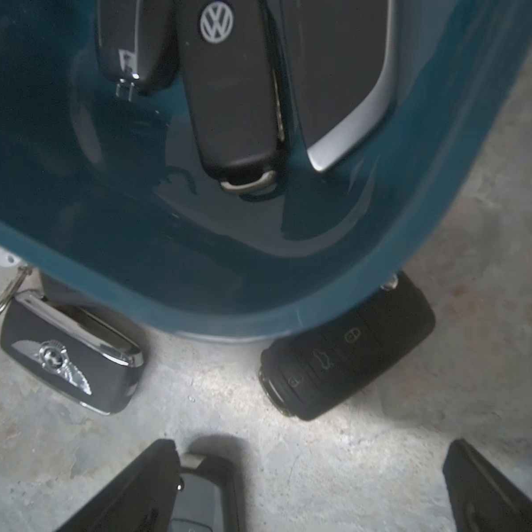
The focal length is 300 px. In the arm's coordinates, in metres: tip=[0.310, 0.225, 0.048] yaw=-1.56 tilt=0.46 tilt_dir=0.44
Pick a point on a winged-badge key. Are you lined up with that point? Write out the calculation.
Winged-badge key: at (70, 355)
Where the gripper would land: (321, 419)
Offset right in the picture ≈ -0.113 m
Offset up in the picture ≈ 0.017 m
Picture right, in the arm's axes = (cos(yaw), sin(yaw)) = (cos(-1.56), sin(-1.56)) = (0.011, -1.000)
Picture up, in the arm's axes = (-sin(yaw), cos(yaw)) = (1.000, 0.011)
Move = offset right * picture right + offset up * picture up = -0.113 * (0.011, -1.000) + 0.017 * (1.000, 0.011) = (0.016, 0.113) m
New position = tip + move = (0.310, 0.225) + (0.016, 0.113) = (0.326, 0.338) m
Distance to move = sqrt(0.016^2 + 0.113^2) = 0.114 m
Lined up (within 0.02 m)? 0.114 >= 0.02, so no
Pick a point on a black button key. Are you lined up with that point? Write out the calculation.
Black button key: at (349, 350)
Where the gripper would land: (321, 419)
Offset right in the picture ≈ 0.010 m
Offset up in the picture ≈ 0.027 m
Picture right, in the arm's axes = (cos(yaw), sin(yaw)) = (cos(-1.56), sin(-1.56)) = (0.011, -1.000)
Picture up, in the arm's axes = (-sin(yaw), cos(yaw)) = (1.000, 0.011)
Move = offset right * picture right + offset up * picture up = 0.010 * (0.011, -1.000) + 0.027 * (1.000, 0.011) = (0.027, -0.010) m
New position = tip + move = (0.310, 0.225) + (0.027, -0.010) = (0.337, 0.215) m
Distance to move = sqrt(0.027^2 + (-0.010)^2) = 0.029 m
Lined up (within 0.02 m)? 0.029 >= 0.02, so no
